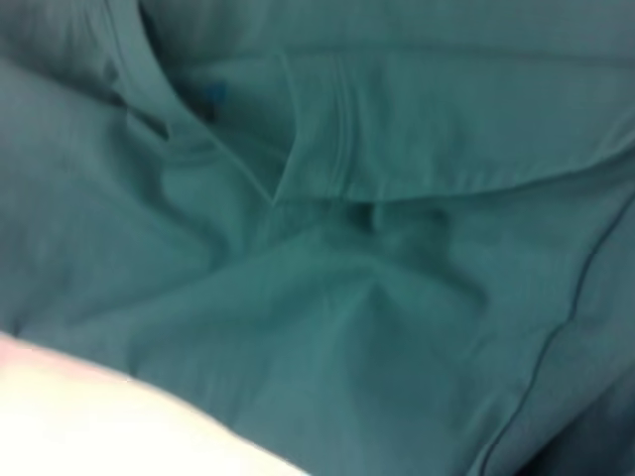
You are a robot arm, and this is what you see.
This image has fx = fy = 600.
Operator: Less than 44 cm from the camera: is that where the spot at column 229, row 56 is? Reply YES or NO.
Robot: YES
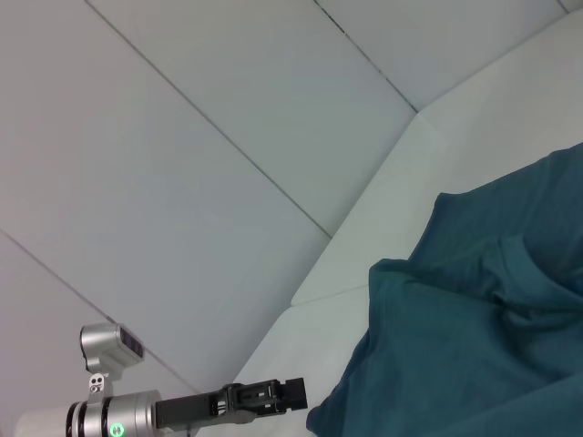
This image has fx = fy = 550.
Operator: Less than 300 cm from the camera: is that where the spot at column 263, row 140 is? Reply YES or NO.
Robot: YES
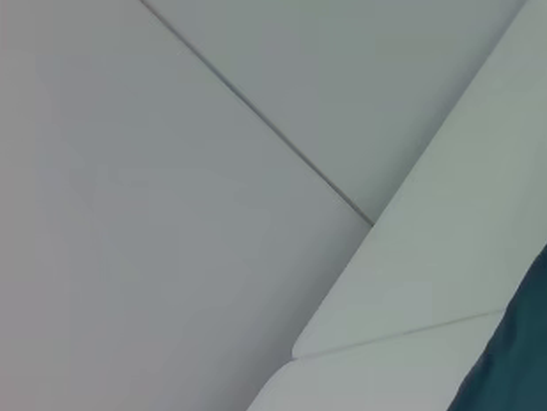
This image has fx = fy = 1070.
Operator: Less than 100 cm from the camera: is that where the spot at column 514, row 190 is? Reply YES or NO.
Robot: YES
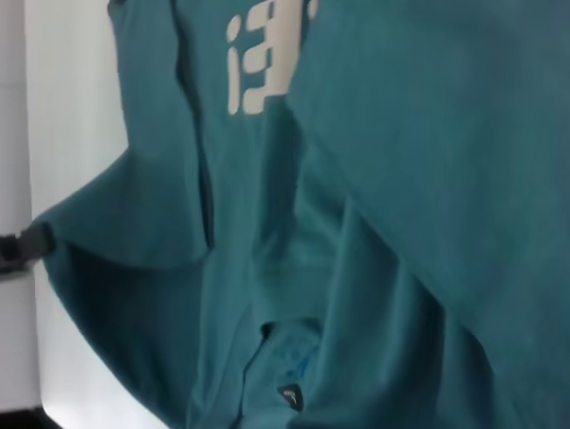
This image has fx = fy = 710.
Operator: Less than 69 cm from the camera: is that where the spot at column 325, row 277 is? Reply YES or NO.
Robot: YES
